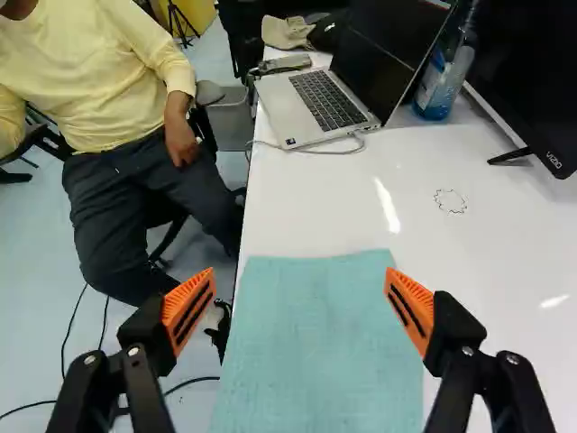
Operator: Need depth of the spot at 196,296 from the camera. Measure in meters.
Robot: 0.149 m.
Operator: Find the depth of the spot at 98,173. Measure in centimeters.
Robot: 66.2 cm.
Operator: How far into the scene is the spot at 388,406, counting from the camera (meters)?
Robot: 0.203 m.
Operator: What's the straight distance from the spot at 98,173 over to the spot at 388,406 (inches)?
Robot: 35.8 in.
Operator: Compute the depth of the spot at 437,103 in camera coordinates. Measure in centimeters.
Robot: 44.1 cm.
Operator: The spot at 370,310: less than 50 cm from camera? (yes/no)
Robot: Yes.
